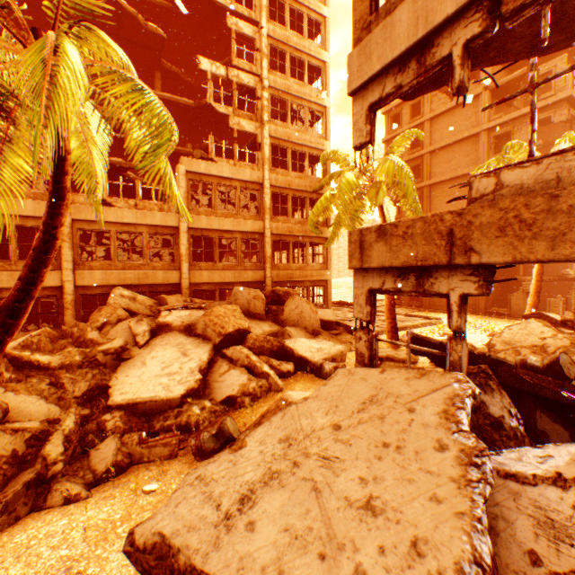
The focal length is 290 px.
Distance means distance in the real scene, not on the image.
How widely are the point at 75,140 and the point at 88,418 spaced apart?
6313 mm

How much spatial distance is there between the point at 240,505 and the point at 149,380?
22.0ft

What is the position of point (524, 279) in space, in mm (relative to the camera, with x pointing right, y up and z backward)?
(17974, 580, -21828)

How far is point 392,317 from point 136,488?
1049cm

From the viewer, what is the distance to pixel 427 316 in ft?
64.4

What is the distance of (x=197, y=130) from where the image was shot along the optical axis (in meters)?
23.5

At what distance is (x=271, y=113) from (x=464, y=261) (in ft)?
92.2

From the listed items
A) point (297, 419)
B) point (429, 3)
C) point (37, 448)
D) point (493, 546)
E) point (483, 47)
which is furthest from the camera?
point (37, 448)

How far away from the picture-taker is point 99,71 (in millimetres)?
4047

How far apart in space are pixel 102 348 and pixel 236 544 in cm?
833

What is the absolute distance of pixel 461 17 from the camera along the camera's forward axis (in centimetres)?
344

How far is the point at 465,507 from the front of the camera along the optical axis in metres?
1.91

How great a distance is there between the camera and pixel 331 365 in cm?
843

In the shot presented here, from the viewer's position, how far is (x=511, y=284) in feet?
88.6

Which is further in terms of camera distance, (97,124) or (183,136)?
(183,136)

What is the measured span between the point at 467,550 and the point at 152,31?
25144 millimetres

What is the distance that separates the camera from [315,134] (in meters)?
19.8

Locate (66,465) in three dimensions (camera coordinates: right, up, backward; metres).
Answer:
(-4.31, -3.48, -5.61)

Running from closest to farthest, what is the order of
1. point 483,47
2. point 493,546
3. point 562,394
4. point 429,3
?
point 493,546 < point 429,3 < point 562,394 < point 483,47

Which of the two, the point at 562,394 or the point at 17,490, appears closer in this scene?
the point at 562,394

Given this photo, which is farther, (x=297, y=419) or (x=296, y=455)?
(x=297, y=419)

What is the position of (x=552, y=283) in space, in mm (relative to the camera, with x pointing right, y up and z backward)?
(25769, 394, -28000)

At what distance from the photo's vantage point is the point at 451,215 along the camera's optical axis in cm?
353
